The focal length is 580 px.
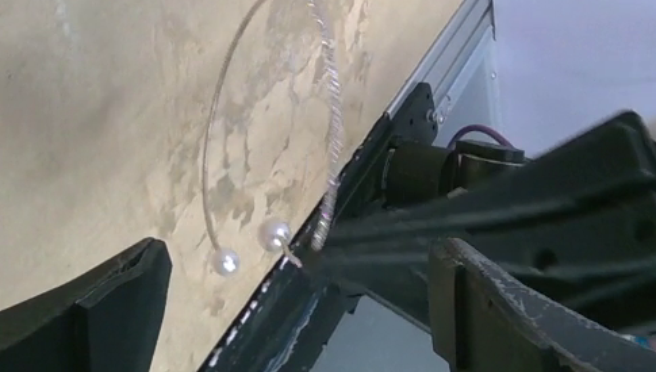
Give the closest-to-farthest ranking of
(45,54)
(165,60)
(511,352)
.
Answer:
(511,352) → (45,54) → (165,60)

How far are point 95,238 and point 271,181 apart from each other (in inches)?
5.60

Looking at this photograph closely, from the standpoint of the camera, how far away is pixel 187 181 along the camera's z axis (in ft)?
1.124

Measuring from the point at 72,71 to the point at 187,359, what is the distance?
198 mm

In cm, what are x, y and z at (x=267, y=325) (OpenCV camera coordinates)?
(-4.5, 10.2, 43.7)

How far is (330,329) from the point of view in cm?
51.2

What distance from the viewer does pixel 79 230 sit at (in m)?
0.288

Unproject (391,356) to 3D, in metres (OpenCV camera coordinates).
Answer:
(0.069, 0.184, 0.640)

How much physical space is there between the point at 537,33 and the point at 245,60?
45.6cm

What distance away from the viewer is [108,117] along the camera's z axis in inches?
11.30

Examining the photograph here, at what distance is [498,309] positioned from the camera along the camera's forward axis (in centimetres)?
10.1

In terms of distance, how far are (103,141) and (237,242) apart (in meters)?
0.133

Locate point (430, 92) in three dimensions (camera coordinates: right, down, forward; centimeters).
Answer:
(10.7, -9.7, 59.8)

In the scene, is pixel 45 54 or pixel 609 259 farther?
pixel 45 54

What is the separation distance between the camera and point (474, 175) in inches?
18.08

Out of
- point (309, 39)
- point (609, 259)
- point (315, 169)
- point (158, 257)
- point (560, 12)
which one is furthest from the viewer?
point (560, 12)

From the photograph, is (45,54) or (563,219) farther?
(45,54)

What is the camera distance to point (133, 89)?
0.971 ft

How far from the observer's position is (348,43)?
0.458 metres

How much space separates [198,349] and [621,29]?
55.3 cm

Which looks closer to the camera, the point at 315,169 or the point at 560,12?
the point at 315,169

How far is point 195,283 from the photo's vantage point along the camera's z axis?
366 mm

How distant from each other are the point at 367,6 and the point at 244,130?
170 millimetres
